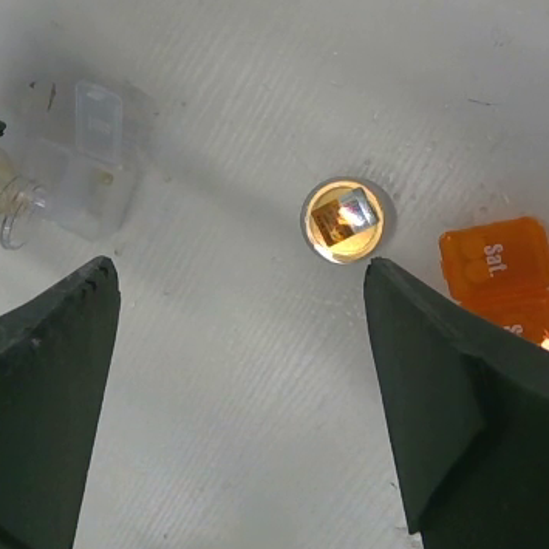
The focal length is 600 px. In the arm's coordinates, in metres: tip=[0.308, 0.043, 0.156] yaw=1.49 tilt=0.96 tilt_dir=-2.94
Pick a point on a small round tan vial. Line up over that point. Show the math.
Small round tan vial: at (344, 214)
Going straight down, the gripper lands at: (351, 246)
Offset right in the picture ≈ -0.003 m
Offset up in the picture ≈ 0.015 m
Picture right, in the arm's axes = (cos(yaw), sin(yaw)) = (cos(1.49), sin(1.49)) = (0.081, 0.997)
Picture up, in the arm's axes = (-sin(yaw), cos(yaw)) = (-0.997, 0.081)
Move = offset right × picture right + offset up × picture up = -0.003 × (0.081, 0.997) + 0.015 × (-0.997, 0.081) = (-0.015, -0.002) m
Goal = tip + move = (0.308, 0.043) + (-0.015, -0.002) = (0.293, 0.041) m
Length of the move = √((-0.015)² + (-0.002)²) = 0.015 m
Lined up already (within 0.02 m)? 0.015 < 0.02, so yes
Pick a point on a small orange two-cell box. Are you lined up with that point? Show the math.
Small orange two-cell box: at (498, 268)
Going straight down, the gripper lands at: (351, 246)
Offset right in the picture ≈ 0.061 m
Offset up in the picture ≈ -0.006 m
Picture right, in the arm's axes = (cos(yaw), sin(yaw)) = (cos(1.49), sin(1.49)) = (0.081, 0.997)
Picture up, in the arm's axes = (-sin(yaw), cos(yaw)) = (-0.997, 0.081)
Move = offset right × picture right + offset up × picture up = 0.061 × (0.081, 0.997) + (-0.006) × (-0.997, 0.081) = (0.011, 0.060) m
Goal = tip + move = (0.308, 0.043) + (0.011, 0.060) = (0.319, 0.103) m
Length of the move = √(0.011² + 0.060²) = 0.061 m
Lined up (within 0.02 m)? 0.061 ≥ 0.02, so no
